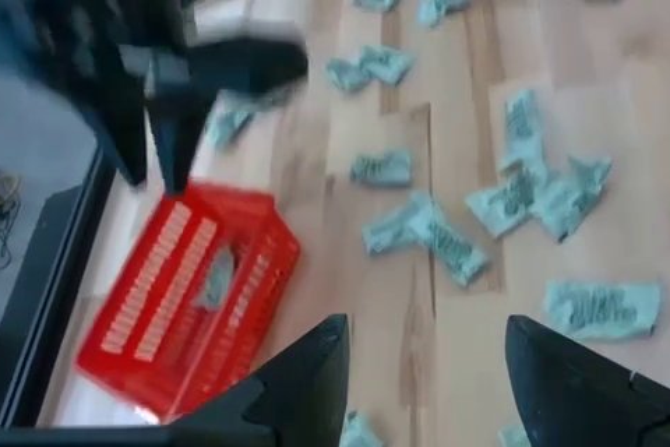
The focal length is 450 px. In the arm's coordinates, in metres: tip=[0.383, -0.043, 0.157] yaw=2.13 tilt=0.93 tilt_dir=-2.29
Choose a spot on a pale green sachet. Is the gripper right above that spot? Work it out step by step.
Pale green sachet: at (599, 312)
Going straight down, the gripper lands at: (517, 429)
Error right in the image ≈ 0.050 m
Error up in the image ≈ 0.052 m
Image right, in the arm's axes = (cos(yaw), sin(yaw)) = (cos(2.13), sin(2.13)) = (-0.531, 0.848)
Image up, in the arm's axes = (-sin(yaw), cos(yaw)) = (-0.848, -0.531)
Move = error right × image right + error up × image up = 0.050 × (-0.531, 0.848) + 0.052 × (-0.848, -0.531) = (-0.071, 0.015) m
New position = tip + move = (0.383, -0.043) + (-0.071, 0.015) = (0.312, -0.028) m
Length of the move = √((-0.071)² + 0.015²) = 0.073 m
Lined up (within 0.02 m)? 0.073 ≥ 0.02, so no
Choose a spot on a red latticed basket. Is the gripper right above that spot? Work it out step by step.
Red latticed basket: at (168, 349)
Going straight down, the gripper lands at: (517, 429)
Error right in the image ≈ -0.254 m
Error up in the image ≈ 0.074 m
Image right, in the arm's axes = (cos(yaw), sin(yaw)) = (cos(2.13), sin(2.13)) = (-0.531, 0.848)
Image up, in the arm's axes = (-sin(yaw), cos(yaw)) = (-0.848, -0.531)
Move = error right × image right + error up × image up = -0.254 × (-0.531, 0.848) + 0.074 × (-0.848, -0.531) = (0.072, -0.255) m
New position = tip + move = (0.383, -0.043) + (0.072, -0.255) = (0.455, -0.298) m
Length of the move = √(0.072² + (-0.255)²) = 0.265 m
Lined up (within 0.02 m)? 0.265 ≥ 0.02, so no
